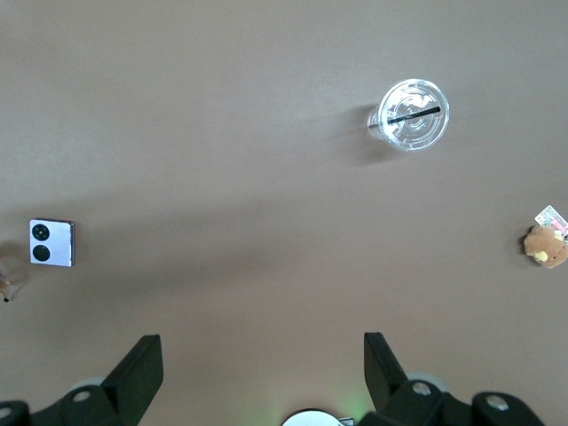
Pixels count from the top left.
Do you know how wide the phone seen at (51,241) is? Approximately 7.9 cm
